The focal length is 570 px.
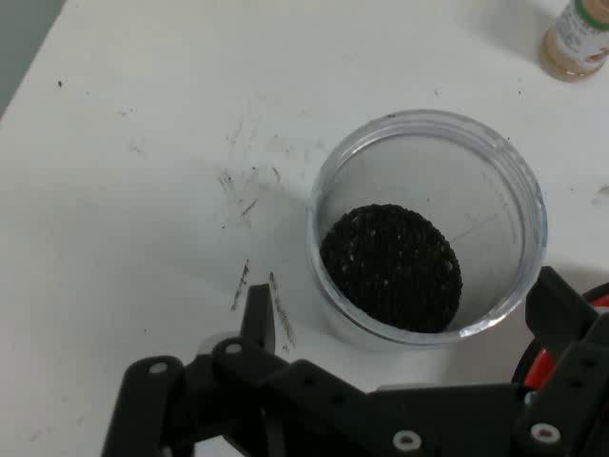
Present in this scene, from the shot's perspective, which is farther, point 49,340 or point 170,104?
point 170,104

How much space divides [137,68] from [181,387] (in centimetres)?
27.5

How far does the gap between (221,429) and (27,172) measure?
26.6 centimetres

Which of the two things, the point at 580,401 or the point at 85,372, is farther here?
the point at 85,372

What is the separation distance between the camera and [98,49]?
0.36 metres

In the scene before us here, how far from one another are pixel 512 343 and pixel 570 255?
59mm

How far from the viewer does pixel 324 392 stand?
0.358 ft

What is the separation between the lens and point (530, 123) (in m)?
0.34

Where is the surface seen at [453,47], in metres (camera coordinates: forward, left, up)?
(0.350, -0.089, 0.109)

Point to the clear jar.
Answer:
(429, 223)

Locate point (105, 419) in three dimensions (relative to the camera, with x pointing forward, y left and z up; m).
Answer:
(0.312, 0.107, -0.103)

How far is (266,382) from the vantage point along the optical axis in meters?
0.12

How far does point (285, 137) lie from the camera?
13.45 inches

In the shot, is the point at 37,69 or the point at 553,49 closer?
the point at 553,49

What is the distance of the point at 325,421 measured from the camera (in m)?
0.10

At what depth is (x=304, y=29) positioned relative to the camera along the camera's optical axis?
356mm

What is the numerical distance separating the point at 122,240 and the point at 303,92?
0.450 feet

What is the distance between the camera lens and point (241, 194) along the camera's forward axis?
0.34 metres
